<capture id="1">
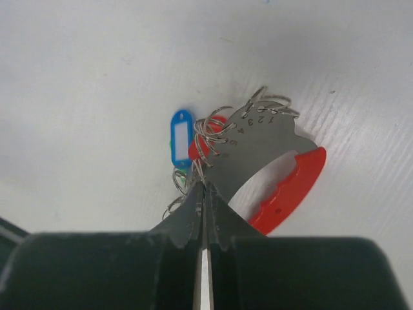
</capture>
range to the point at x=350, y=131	178 mm
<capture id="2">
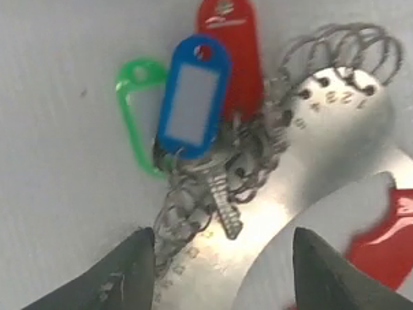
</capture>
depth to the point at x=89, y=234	231 mm
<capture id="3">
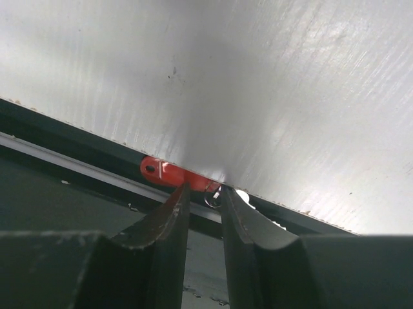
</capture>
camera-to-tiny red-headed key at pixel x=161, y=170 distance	129 mm
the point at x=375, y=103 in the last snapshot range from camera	101 mm
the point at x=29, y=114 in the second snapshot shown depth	221 mm
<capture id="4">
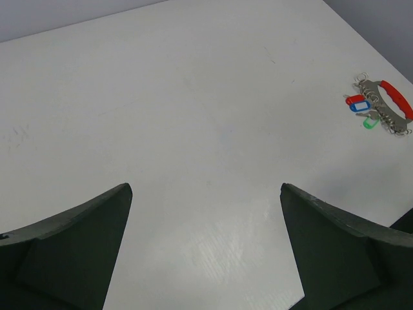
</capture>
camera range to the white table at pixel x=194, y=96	516 mm
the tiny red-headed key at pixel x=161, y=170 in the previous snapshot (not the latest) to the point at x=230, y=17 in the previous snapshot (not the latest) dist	76 mm
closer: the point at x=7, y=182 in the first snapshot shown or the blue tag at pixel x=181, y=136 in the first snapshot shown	The blue tag at pixel x=181, y=136 in the first snapshot shown
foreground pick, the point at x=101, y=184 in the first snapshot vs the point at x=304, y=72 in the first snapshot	The point at x=304, y=72 in the first snapshot
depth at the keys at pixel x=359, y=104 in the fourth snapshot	563 mm
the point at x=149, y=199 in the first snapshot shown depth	239 mm
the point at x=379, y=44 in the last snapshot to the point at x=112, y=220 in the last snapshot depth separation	570 mm
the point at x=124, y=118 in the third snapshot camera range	114 mm
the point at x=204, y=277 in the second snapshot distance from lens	230 mm
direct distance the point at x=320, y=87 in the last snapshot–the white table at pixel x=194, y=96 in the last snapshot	291 mm
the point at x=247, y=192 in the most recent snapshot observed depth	445 mm
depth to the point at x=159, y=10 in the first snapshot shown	193 mm
